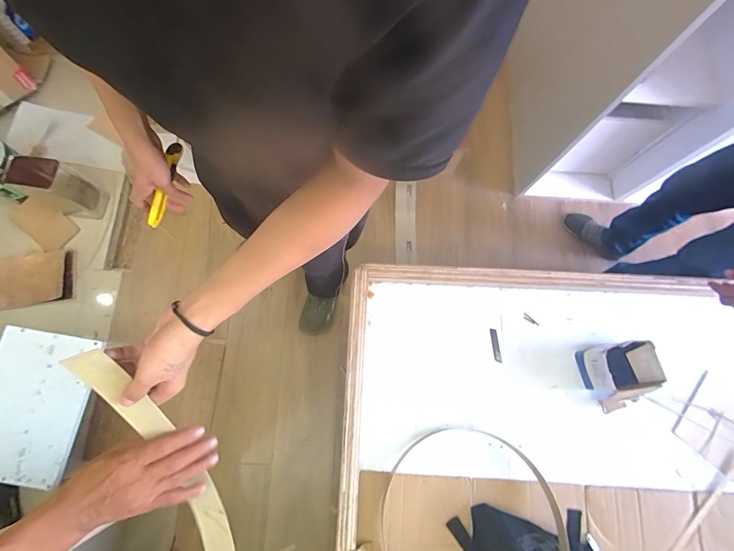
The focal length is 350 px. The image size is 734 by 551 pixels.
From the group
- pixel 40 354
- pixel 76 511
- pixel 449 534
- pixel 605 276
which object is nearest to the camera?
pixel 76 511

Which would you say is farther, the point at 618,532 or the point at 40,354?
the point at 40,354

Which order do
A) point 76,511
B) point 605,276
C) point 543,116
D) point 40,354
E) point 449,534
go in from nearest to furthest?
point 76,511 → point 449,534 → point 605,276 → point 40,354 → point 543,116

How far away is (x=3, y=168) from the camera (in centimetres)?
112.7

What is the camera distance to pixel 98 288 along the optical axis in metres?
1.256

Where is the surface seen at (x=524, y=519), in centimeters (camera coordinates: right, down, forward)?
(34.2, 52.9, 76.9)

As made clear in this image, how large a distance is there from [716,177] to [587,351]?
20.30 inches

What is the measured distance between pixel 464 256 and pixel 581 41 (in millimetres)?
741

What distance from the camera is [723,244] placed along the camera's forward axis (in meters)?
0.834

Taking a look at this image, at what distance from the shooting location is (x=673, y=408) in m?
0.850

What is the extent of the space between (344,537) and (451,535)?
0.234 m

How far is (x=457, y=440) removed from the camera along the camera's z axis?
0.820 meters

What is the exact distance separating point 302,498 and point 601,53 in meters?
1.589

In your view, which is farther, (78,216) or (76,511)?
(78,216)

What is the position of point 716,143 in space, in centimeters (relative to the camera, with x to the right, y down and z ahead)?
(118.0, -44.5, 119.9)

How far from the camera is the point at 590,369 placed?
83.0cm

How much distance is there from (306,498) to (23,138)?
1.666 m

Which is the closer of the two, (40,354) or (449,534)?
(449,534)

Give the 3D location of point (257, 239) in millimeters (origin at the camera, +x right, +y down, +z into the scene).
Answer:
(-114, -37, 370)

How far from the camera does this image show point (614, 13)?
937 millimetres

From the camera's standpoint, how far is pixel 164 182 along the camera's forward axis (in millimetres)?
551

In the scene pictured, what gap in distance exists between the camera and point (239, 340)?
1226 mm

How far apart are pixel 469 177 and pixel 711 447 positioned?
1068mm
